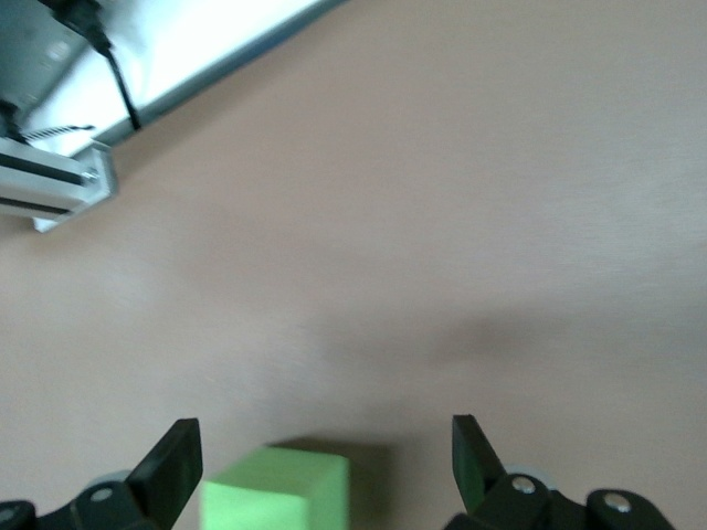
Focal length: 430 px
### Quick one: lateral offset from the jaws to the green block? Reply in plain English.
Probably 2.9 centimeters to the left.

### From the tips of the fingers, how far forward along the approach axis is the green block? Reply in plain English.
Approx. 5.0 centimeters.

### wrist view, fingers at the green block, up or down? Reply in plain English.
Nudge it down.

